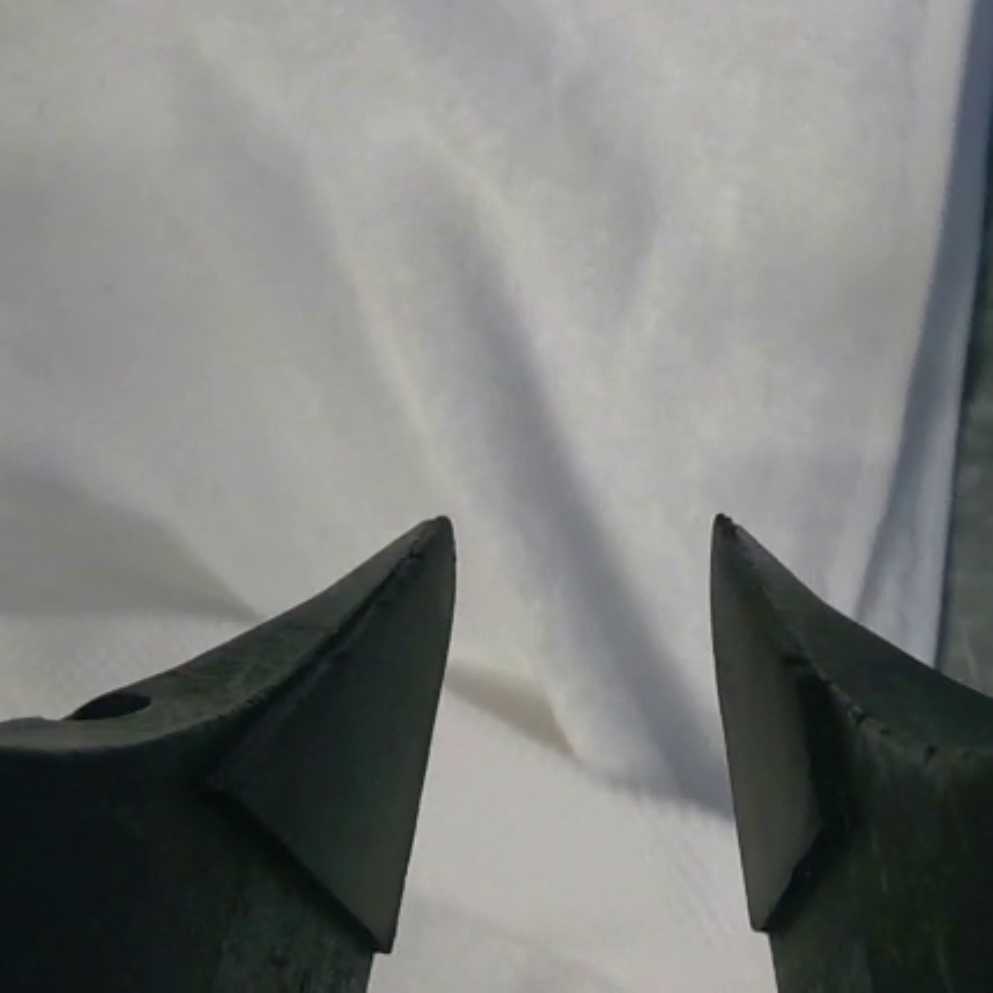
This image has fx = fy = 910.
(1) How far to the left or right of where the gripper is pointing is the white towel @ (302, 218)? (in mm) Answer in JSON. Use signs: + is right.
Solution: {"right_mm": -85}
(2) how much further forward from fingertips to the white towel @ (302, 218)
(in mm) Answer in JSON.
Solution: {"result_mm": 133}
